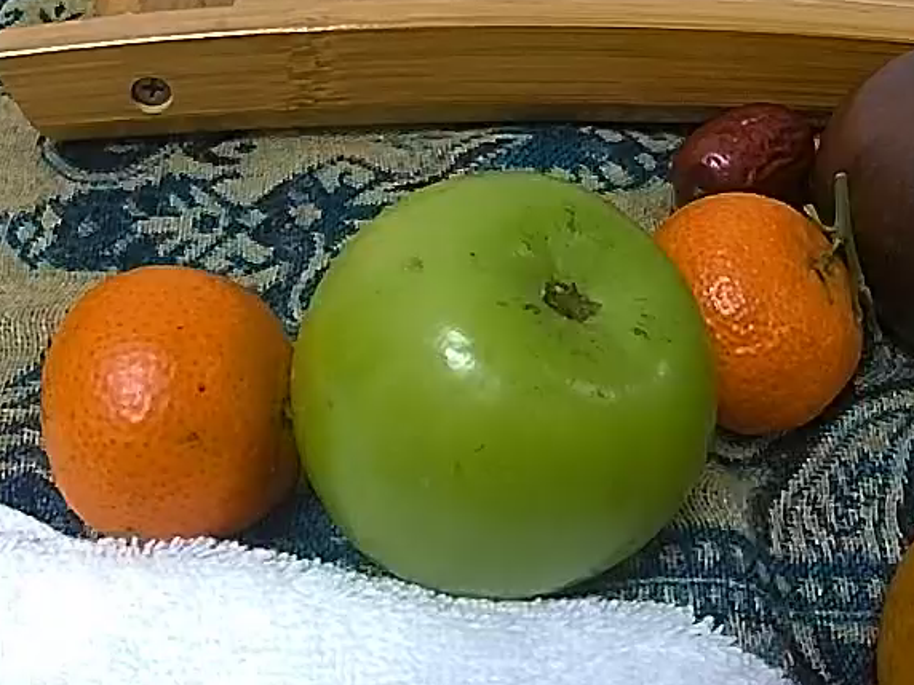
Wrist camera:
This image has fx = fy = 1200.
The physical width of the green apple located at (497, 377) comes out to 5.6 cm.
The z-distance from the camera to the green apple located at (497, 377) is 14.4 cm.
